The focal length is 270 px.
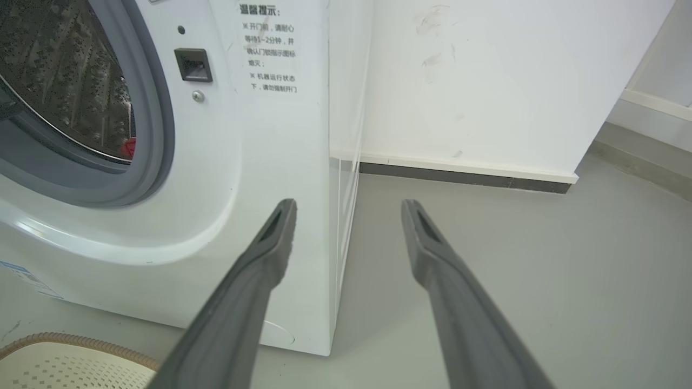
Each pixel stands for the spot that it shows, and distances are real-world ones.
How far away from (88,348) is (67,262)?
5.06 inches

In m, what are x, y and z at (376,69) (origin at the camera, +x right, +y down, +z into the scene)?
(0.086, -0.322, 0.709)

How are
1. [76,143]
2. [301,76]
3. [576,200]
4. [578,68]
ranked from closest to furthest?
[301,76], [76,143], [578,68], [576,200]

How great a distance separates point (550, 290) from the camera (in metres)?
0.584

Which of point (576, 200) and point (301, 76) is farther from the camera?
point (576, 200)

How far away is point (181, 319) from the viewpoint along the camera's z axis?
444 millimetres

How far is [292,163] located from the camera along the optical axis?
0.664 ft

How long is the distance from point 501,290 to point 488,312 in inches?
25.13

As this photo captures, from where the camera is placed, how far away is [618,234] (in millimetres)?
711

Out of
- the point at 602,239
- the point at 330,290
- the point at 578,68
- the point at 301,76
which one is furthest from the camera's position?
the point at 602,239

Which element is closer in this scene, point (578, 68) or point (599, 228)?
point (578, 68)

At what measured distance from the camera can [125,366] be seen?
341mm

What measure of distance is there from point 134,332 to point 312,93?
59.3 cm

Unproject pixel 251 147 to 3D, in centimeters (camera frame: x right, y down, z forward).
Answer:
(-6.9, -3.2, 19.8)

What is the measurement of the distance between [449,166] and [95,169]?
2.707 feet

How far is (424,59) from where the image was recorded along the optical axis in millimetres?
676

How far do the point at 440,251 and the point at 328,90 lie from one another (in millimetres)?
125

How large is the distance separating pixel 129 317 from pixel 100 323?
57mm

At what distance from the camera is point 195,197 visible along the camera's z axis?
0.272m

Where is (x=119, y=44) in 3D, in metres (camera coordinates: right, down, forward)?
(-0.157, -0.103, 0.181)

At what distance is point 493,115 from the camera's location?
0.731m

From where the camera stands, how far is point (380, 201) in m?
0.807

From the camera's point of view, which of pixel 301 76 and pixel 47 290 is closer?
pixel 301 76
